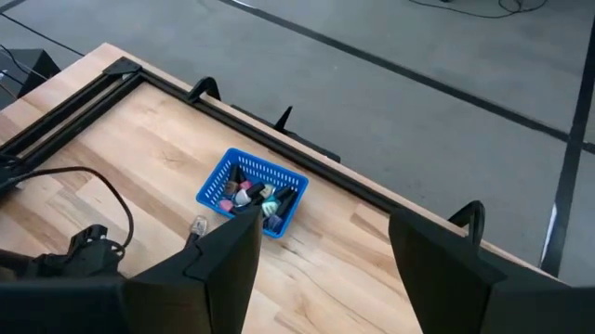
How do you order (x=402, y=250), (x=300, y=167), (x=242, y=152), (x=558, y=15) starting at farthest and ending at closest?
(x=558, y=15) > (x=300, y=167) > (x=242, y=152) > (x=402, y=250)

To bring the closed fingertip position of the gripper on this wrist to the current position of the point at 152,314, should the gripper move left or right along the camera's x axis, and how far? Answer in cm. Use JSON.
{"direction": "left", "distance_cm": 3.1}

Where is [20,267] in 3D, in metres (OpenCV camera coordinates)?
(-0.303, 0.108, 0.327)

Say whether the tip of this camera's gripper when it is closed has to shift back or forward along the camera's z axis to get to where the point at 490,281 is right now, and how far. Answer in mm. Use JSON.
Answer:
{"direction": "back", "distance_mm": 51}

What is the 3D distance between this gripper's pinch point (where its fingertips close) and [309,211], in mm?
428

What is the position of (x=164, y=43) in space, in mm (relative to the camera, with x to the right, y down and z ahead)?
(-905, -850, 2026)

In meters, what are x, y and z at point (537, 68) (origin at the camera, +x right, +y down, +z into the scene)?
(1.685, -0.709, 2.103)

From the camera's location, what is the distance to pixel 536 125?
1837 millimetres

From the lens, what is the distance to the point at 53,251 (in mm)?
486

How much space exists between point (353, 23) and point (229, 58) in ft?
3.203

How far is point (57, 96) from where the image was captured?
0.652 metres

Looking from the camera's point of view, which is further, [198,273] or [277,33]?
[277,33]

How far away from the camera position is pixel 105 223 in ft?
1.685

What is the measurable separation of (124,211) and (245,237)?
1.742 feet

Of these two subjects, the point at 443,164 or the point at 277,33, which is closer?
the point at 443,164

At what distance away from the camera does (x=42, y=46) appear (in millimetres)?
1984

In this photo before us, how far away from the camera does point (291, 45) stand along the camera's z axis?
81.69 inches

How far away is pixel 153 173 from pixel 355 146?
1.277 meters

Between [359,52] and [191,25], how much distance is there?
1.198 m

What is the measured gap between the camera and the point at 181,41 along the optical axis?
204.4 centimetres

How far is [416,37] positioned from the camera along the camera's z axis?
2207mm

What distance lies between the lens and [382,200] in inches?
21.23

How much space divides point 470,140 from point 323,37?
119.4 cm

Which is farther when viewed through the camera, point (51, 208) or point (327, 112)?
point (327, 112)

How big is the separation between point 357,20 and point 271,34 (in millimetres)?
675

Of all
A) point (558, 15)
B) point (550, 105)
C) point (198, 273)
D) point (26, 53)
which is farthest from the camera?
point (558, 15)

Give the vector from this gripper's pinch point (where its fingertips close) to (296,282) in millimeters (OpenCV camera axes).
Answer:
(-14, 160, 365)
